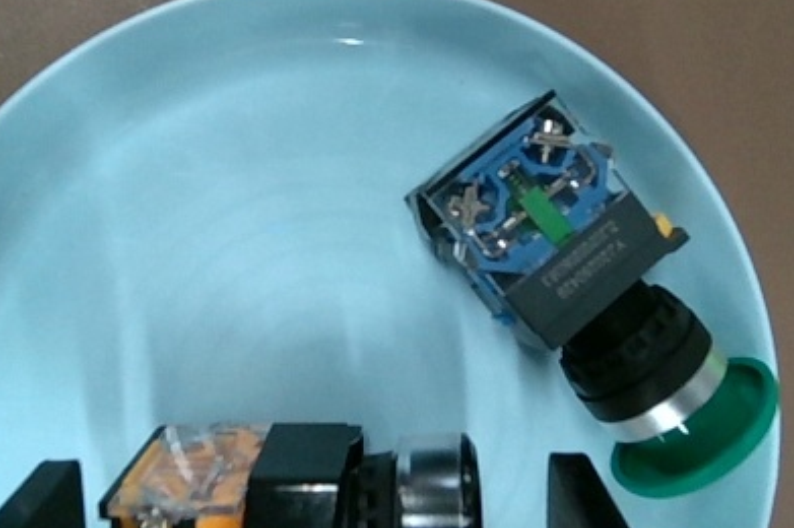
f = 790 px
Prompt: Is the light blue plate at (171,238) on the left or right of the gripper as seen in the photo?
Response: The answer is left.

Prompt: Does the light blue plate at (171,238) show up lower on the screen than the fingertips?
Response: No.

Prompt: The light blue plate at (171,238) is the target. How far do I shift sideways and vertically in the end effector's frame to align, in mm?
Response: It's 32 millimetres to the left and 48 millimetres up in the gripper's frame.

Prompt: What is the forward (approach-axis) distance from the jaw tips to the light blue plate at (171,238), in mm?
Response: Something like 9 millimetres.

